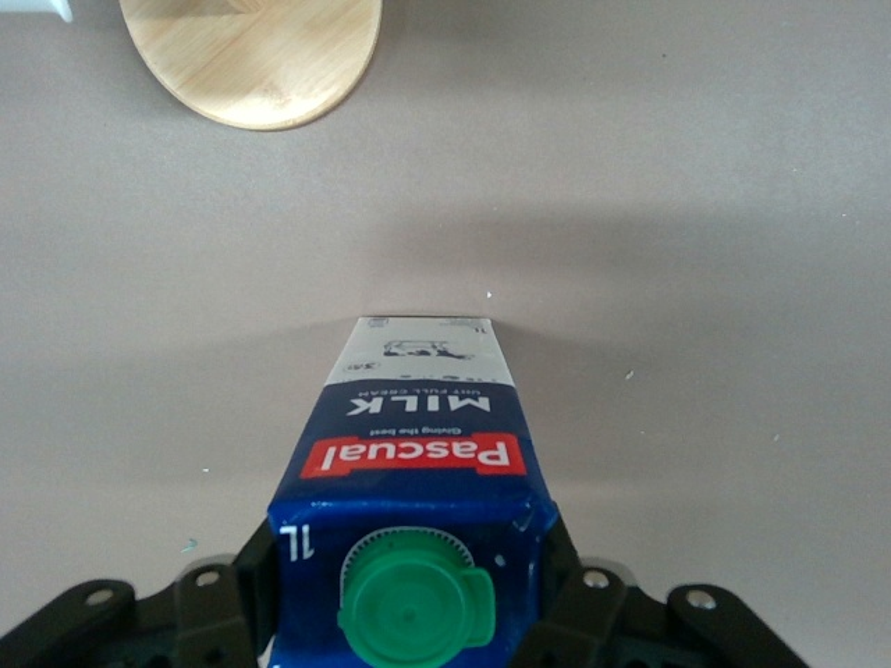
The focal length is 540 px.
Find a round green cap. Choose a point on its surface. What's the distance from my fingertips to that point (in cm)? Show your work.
Where the fingertips would meet: at (416, 543), depth ~ 16.4 cm
Round green cap: at (419, 604), depth ~ 11.4 cm
Forward = object depth - fingertip depth = 11.4 - 16.4 = -5.0 cm
Right of the fingertips ~ 0.4 cm
Down from the fingertips ~ -0.6 cm
Total distance = sqrt(forward**2 + right**2 + down**2) = sqrt((-5.0)**2 + 0.4**2 + (-0.6)**2) = 5.1 cm
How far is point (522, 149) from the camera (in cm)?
28.7
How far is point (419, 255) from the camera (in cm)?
30.1
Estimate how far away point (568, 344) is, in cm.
31.5
